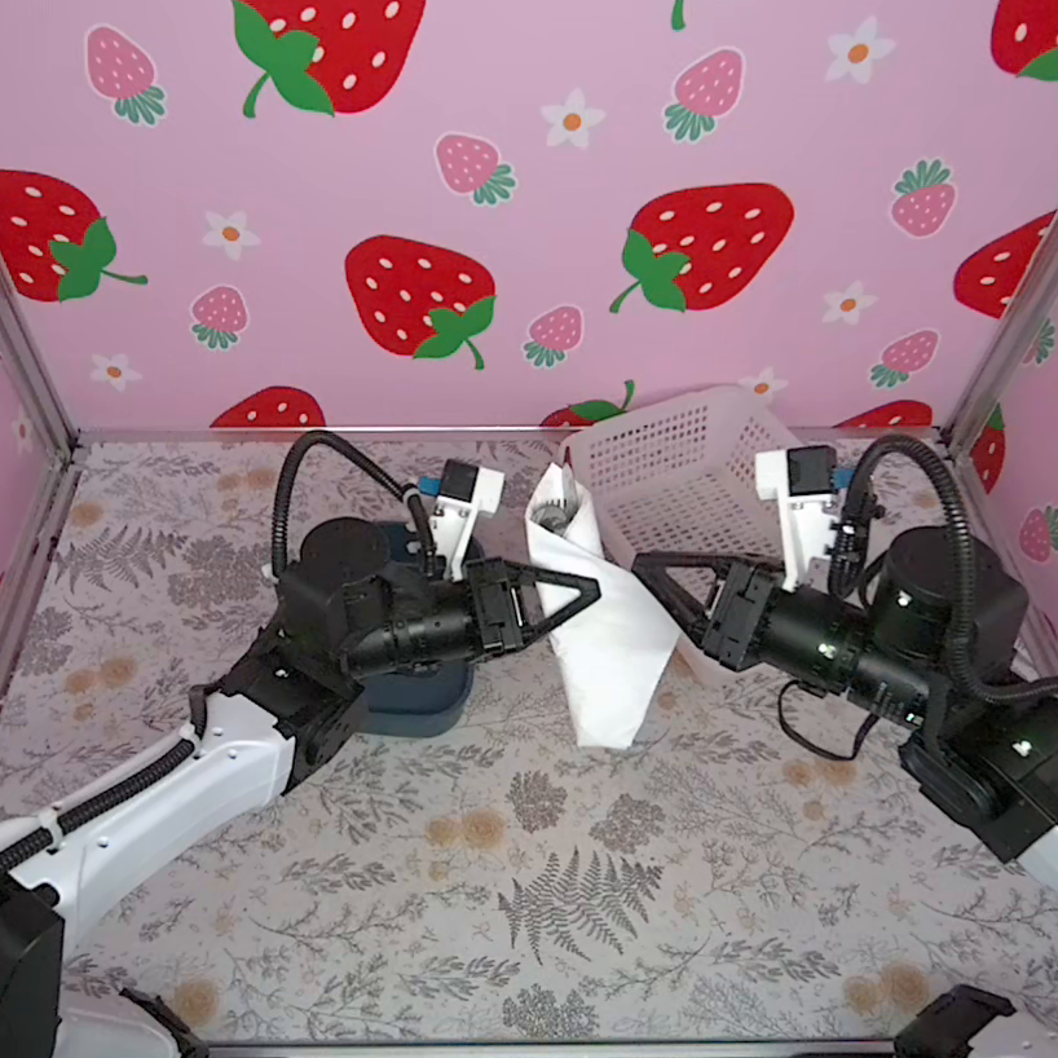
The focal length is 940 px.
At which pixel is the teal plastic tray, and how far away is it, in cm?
(421, 701), 92.1 cm
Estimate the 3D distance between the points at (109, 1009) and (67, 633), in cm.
54.5
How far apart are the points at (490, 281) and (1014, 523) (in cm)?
71.2
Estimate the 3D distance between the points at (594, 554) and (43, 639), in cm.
67.1
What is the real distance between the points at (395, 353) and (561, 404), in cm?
23.3
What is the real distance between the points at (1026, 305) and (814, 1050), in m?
0.851
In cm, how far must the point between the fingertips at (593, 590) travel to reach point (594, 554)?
2.8
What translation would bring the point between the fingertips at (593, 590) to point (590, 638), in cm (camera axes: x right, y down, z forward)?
-0.3, 3.5, -1.0
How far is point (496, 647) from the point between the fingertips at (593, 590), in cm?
10.6
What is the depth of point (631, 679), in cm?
68.7
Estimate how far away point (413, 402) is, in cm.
125.2
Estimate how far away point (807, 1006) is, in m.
0.808
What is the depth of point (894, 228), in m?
1.057
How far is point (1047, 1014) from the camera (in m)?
0.800
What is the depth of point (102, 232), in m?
1.054
